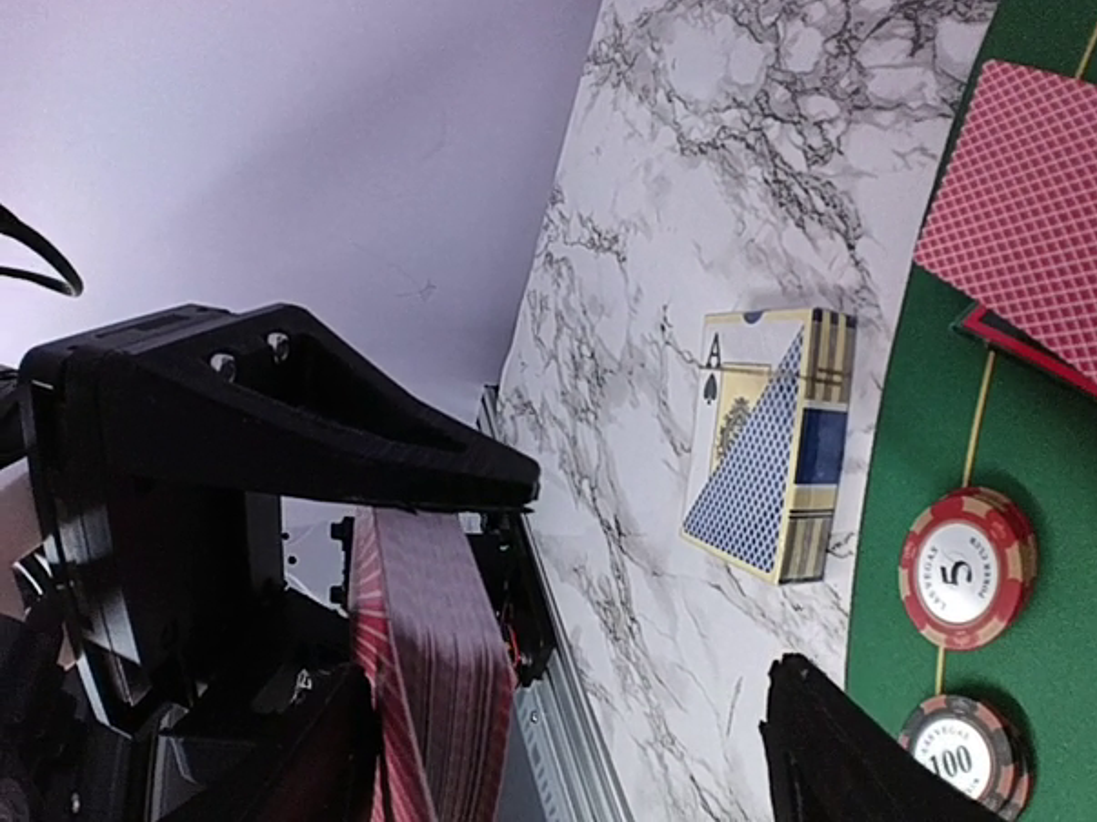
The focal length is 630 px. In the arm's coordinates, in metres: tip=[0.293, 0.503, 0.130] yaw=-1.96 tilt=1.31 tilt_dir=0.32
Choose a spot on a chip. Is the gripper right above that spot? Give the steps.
Chip: pixel (952, 735)
Where the gripper would land: (952, 634)
Gap right in the picture ≈ -0.003 m
Gap up in the picture ≈ -0.028 m
Picture right, in the arm's axes = (cos(yaw), sin(yaw)) = (cos(-1.96), sin(-1.96)) = (-0.379, -0.925)
Picture up, in the arm's axes = (-sin(yaw), cos(yaw)) = (0.925, -0.379)
Move = gap right × picture right + gap up × picture up = -0.003 × (-0.379, -0.925) + (-0.028) × (0.925, -0.379) = (-0.025, 0.013) m
Goal = tip + move = (0.293, 0.503) + (-0.025, 0.013) = (0.268, 0.516) m
Length of the move = √((-0.025)² + 0.013²) = 0.028 m
Lined up (within 0.02 m)? 0.028 ≥ 0.02, so no
